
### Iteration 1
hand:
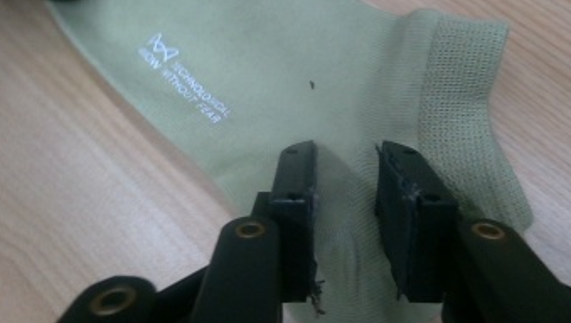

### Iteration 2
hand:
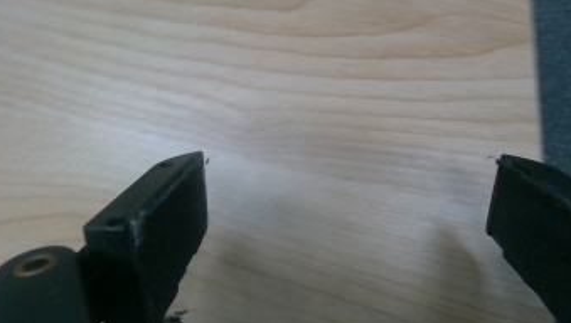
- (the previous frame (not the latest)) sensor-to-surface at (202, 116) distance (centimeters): 12.4
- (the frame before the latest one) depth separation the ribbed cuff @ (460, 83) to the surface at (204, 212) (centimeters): 2.5
